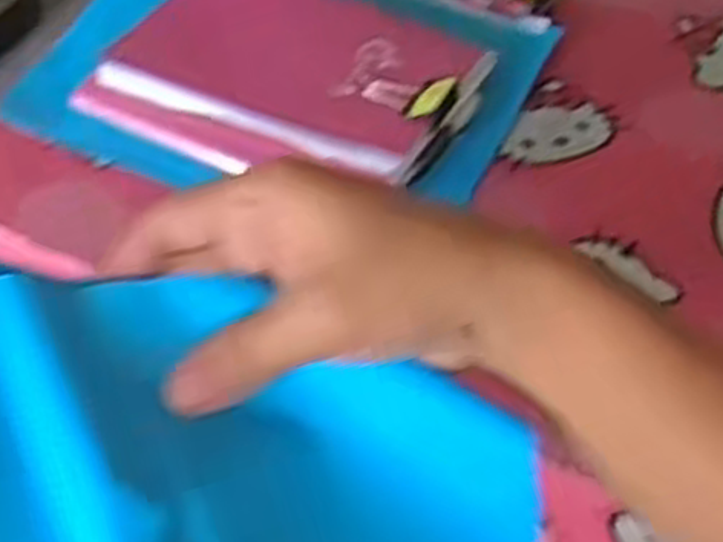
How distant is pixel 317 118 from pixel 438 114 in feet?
0.240

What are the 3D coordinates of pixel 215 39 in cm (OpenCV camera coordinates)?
(-9.6, -14.8, 72.4)

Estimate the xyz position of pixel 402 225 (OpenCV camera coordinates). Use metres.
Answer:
(0.010, -0.013, 0.332)

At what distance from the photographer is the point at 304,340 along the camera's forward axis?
0.333m

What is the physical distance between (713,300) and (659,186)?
9.5 cm

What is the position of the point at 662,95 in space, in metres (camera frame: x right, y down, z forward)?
(0.192, -0.115, 0.797)

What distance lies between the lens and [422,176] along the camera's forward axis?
714 mm

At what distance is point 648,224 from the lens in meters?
0.714

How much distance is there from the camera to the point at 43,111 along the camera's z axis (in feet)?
2.367

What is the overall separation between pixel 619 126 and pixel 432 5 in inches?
5.99

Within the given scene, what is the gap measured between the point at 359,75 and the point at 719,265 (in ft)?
0.784

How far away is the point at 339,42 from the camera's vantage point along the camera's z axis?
2.466 ft

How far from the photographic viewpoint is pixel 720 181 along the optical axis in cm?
74.9

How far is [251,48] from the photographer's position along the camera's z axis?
729 mm

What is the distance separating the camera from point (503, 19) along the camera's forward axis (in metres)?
0.809

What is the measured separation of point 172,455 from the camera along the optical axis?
0.326m
